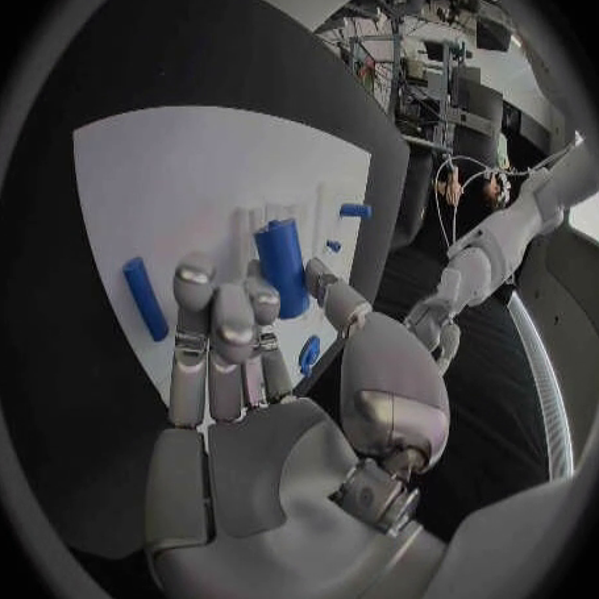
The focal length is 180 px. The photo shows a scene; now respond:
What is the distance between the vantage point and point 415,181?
1.06m

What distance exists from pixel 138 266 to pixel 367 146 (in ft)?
1.11

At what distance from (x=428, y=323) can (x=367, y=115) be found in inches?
12.48

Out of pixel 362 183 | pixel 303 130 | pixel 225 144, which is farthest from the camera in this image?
pixel 362 183

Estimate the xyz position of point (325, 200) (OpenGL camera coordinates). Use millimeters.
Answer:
(34, 100, -211)

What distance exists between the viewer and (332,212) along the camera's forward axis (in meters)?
0.23

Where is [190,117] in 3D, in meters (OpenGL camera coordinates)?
(-0.069, 0.092, -0.076)

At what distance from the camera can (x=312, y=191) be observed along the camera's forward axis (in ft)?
0.61

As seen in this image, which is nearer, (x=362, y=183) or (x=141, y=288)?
(x=141, y=288)

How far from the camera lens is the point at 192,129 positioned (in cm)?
8.1

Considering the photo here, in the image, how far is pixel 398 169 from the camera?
42.4 cm

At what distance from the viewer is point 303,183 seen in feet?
0.56

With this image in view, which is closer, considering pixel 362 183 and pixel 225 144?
pixel 225 144

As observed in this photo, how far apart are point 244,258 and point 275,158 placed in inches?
3.06

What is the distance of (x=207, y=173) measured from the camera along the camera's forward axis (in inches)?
3.98

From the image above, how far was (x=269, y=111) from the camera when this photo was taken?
0.12 meters

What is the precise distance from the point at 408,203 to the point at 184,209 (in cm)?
153.0

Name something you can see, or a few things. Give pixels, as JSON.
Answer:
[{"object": "blue cylinder", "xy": [283, 266]}]
